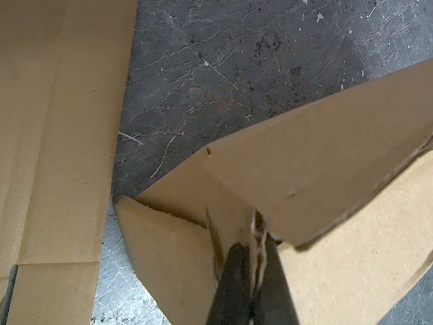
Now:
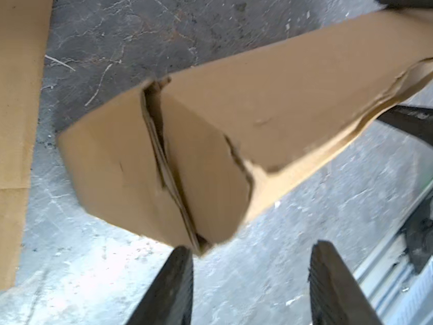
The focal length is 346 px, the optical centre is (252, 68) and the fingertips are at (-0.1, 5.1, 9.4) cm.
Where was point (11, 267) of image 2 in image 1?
out of view
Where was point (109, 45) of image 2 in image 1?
[174, 118]
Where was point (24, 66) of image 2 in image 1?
[99, 145]
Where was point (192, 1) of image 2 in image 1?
[249, 69]
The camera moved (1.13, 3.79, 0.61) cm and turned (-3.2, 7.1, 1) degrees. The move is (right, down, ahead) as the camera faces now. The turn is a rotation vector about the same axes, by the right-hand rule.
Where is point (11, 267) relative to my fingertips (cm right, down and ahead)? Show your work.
Same point in image 1: out of view, so can't triangulate
Estimated depth: about 19.4 cm
Right of the camera: about -13.5 cm
Down from the camera: about 10.4 cm
Offset = (right, down, depth) - fingertips = (-13.5, 10.4, 19.4) - (-0.1, 5.1, 9.4) = (-13.4, 5.3, 10.0) cm
Between the fingers? no
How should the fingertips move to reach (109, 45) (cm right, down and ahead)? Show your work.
Same point in image 1: (174, 118)
Lens distortion: small, but non-square pixels can throw off triangulation
Estimated depth: about 25.0 cm
Right of the camera = (x - centre x) * depth / focal length = (109 - 252) * 25.0 / 346 = -10.3 cm
Down from the camera = (y - centre y) * depth / focal length = (45 - 68) * 25.0 / 346 = -1.7 cm
Offset = (right, down, depth) - fingertips = (-10.3, -1.7, 25.0) - (-0.1, 5.1, 9.4) = (-10.2, -6.8, 15.6) cm
Between the fingers? no
